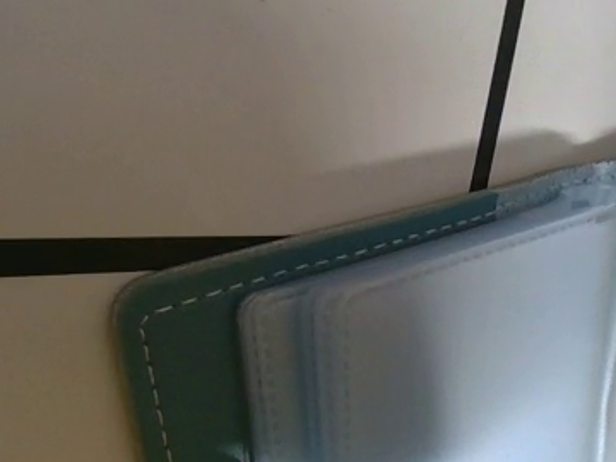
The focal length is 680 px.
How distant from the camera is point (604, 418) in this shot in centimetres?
13.2

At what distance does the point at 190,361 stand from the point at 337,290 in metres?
0.019

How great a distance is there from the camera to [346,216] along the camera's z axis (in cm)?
9.1

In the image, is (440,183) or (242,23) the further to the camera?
(440,183)

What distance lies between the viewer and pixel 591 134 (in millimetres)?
116

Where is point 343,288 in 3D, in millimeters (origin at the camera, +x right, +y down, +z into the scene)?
(4, 7, 82)

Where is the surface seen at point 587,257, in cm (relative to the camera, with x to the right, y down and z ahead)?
(4.7, 0.4, 10.9)

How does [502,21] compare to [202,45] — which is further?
[502,21]

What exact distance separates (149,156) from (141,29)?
0.042 ft

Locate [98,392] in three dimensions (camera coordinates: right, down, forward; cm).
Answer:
(-2.4, 1.8, 7.8)

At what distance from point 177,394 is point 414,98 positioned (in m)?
0.049

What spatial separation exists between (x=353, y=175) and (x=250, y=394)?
31 millimetres

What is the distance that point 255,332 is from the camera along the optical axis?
0.265 ft

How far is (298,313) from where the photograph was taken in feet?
0.271

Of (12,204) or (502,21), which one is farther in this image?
(502,21)

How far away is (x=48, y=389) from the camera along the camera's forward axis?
7.5 cm

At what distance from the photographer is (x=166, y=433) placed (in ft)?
0.266

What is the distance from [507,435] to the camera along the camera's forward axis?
0.109 m

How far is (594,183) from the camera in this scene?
0.111m
